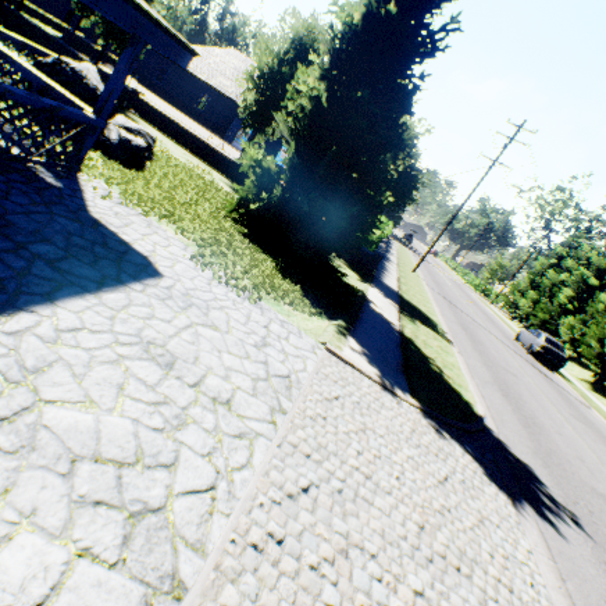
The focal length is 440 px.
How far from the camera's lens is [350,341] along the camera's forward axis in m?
8.64

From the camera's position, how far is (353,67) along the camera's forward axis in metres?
11.4

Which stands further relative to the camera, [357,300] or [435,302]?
[435,302]

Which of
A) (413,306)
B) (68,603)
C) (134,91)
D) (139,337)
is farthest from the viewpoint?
(134,91)

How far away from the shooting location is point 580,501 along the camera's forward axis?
29.8 feet

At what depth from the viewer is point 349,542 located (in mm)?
3992

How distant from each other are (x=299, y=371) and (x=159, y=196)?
5.46 meters

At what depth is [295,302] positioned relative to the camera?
8812mm

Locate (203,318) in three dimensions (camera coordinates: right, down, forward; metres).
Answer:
(-1.32, 0.18, 5.85)

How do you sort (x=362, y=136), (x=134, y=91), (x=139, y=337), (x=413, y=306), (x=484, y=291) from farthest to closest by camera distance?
(x=484, y=291) → (x=134, y=91) → (x=413, y=306) → (x=362, y=136) → (x=139, y=337)

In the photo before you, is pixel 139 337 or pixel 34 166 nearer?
pixel 139 337

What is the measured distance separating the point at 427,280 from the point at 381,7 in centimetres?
2531

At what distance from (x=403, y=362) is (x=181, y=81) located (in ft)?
125

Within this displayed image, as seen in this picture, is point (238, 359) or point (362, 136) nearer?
point (238, 359)

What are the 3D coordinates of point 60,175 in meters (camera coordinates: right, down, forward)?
(-4.08, -2.15, 7.00)

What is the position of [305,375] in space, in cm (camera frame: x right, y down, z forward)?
(0, 96, 631)

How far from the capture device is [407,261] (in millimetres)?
37807

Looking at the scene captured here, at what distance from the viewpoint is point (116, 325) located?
14.7ft

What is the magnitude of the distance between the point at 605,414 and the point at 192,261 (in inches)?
961

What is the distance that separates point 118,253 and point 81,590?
432cm

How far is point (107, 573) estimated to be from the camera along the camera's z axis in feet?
8.44

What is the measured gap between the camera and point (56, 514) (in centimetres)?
263

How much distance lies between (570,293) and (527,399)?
3202 centimetres
